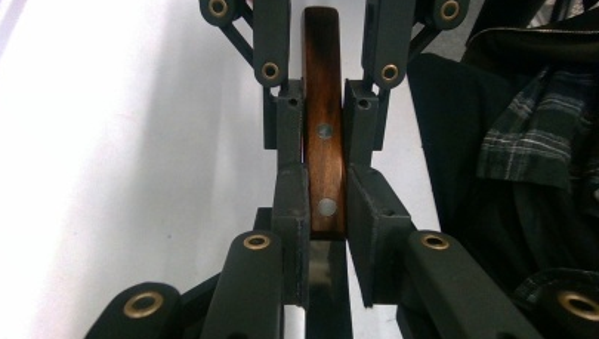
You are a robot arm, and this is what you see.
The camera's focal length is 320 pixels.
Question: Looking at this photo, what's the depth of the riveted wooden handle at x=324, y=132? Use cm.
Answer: Roughly 9.8 centimeters.

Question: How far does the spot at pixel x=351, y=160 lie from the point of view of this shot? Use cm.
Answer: Roughly 9.4 centimeters.

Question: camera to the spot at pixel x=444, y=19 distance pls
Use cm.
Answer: Roughly 8.9 centimeters.

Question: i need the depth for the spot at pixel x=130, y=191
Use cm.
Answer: Roughly 15.8 centimeters.

